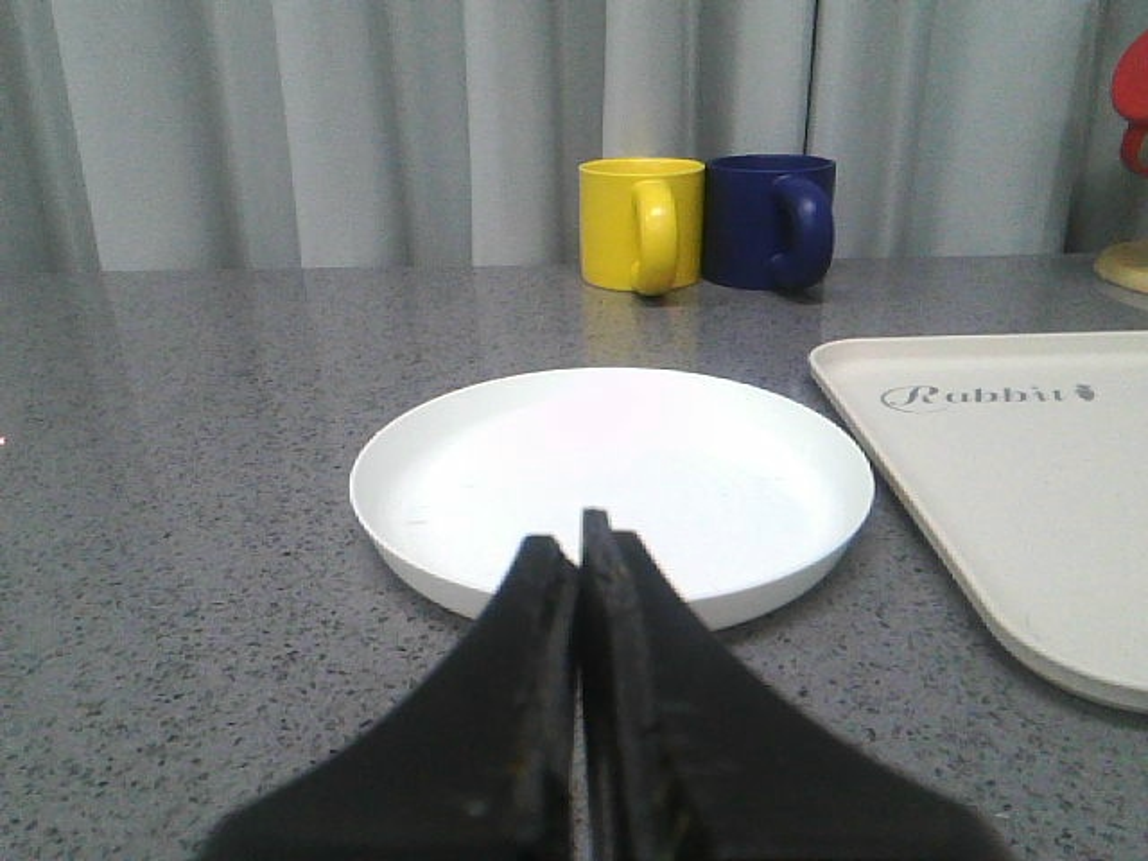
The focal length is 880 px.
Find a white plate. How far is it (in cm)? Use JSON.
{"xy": [610, 481], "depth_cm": 34.9}
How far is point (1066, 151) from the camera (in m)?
0.659
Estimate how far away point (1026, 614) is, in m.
0.261
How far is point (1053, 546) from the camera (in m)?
0.294
